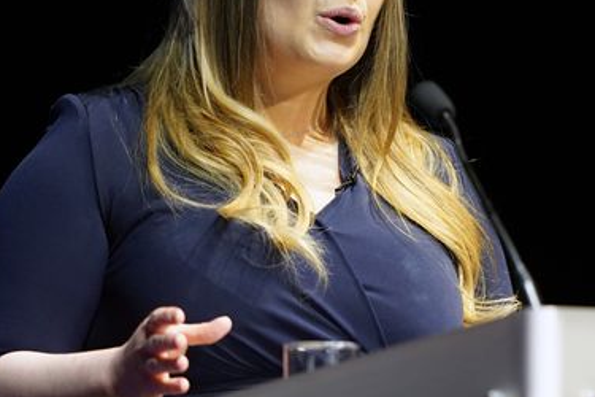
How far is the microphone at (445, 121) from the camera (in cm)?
525.4
